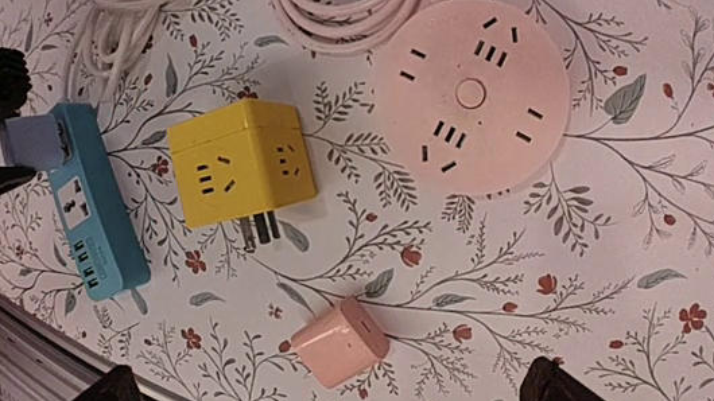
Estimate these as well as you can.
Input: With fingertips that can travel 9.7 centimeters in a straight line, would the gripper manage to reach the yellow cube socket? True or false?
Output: false
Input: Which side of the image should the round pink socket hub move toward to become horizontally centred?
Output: left
